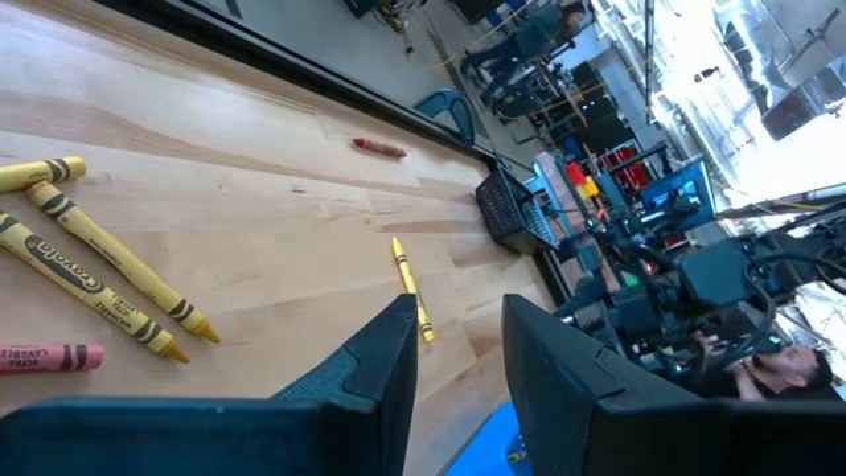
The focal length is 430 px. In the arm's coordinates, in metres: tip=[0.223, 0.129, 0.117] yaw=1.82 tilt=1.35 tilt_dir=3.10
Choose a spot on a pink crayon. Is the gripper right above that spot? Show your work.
Pink crayon: pixel (21, 357)
Spot straight below the gripper: (174, 457)
Gap right in the image ~ -0.063 m
Gap up in the image ~ 0.009 m
Image right, in the arm's axes = (cos(yaw), sin(yaw)) = (cos(1.82), sin(1.82)) = (-0.247, 0.969)
Image up, in the arm's axes = (-sin(yaw), cos(yaw)) = (-0.969, -0.247)
Move = gap right * image right + gap up * image up = -0.063 * (-0.247, 0.969) + 0.009 * (-0.969, -0.247) = (0.007, -0.063) m
Goal = tip + move = (0.223, 0.129) + (0.007, -0.063) = (0.230, 0.066) m
Distance to move = sqrt(0.007**2 + (-0.063)**2) = 0.063 m
Lined up (within 0.02 m)? 0.063 >= 0.02, so no
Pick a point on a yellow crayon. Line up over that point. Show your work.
Yellow crayon: pixel (62, 210)
Spot straight below the gripper: (174, 457)
Gap right in the image ~ -0.084 m
Gap up in the image ~ 0.064 m
Image right, in the arm's axes = (cos(yaw), sin(yaw)) = (cos(1.82), sin(1.82)) = (-0.247, 0.969)
Image up, in the arm's axes = (-sin(yaw), cos(yaw)) = (-0.969, -0.247)
Move = gap right * image right + gap up * image up = -0.084 * (-0.247, 0.969) + 0.064 * (-0.969, -0.247) = (-0.041, -0.097) m
Goal = tip + move = (0.223, 0.129) + (-0.041, -0.097) = (0.182, 0.032) m
Distance to move = sqrt((-0.041)**2 + (-0.097)**2) = 0.105 m
Already lined up (within 0.02 m)? 0.105 >= 0.02, so no
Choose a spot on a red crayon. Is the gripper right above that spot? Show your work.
Red crayon: pixel (365, 144)
Spot straight below the gripper: (174, 457)
Gap right in the image ~ 0.046 m
Gap up in the image ~ 0.304 m
Image right, in the arm's axes = (cos(yaw), sin(yaw)) = (cos(1.82), sin(1.82)) = (-0.247, 0.969)
Image up, in the arm's axes = (-sin(yaw), cos(yaw)) = (-0.969, -0.247)
Move = gap right * image right + gap up * image up = 0.046 * (-0.247, 0.969) + 0.304 * (-0.969, -0.247) = (-0.306, -0.031) m
Goal = tip + move = (0.223, 0.129) + (-0.306, -0.031) = (-0.083, 0.098) m
Distance to move = sqrt((-0.306)**2 + (-0.031)**2) = 0.308 m
Lined up (within 0.02 m)? 0.308 >= 0.02, so no
